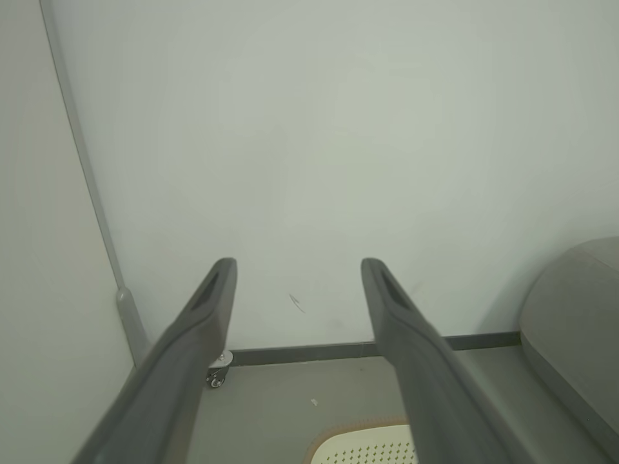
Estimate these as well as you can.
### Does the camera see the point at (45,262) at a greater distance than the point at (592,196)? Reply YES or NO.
NO

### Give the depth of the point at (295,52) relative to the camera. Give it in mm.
The depth is 459 mm.

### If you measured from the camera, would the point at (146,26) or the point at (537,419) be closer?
The point at (146,26) is the nearer one.

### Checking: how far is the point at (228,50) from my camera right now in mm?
About 449 mm from the camera.

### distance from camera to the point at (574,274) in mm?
Approximately 568 mm.

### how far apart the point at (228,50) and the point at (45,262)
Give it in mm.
Just about 384 mm.

